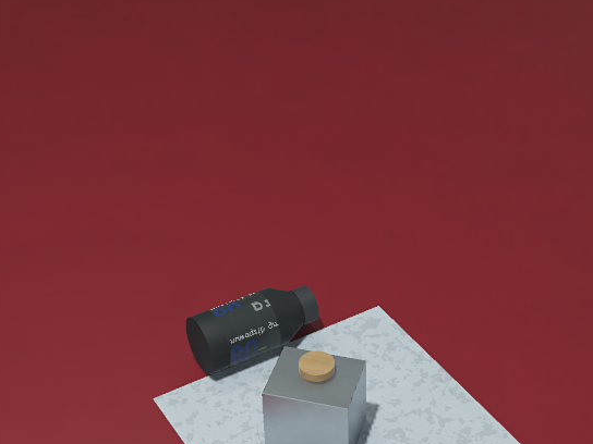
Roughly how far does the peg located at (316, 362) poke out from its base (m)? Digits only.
0.006
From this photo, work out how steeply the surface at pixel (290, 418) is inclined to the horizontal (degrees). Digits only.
90
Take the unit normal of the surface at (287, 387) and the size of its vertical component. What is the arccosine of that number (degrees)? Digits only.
0
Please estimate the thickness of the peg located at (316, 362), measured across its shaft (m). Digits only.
0.026
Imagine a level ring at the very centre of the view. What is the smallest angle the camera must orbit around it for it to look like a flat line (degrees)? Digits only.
35
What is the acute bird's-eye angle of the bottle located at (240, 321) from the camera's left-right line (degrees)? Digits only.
30
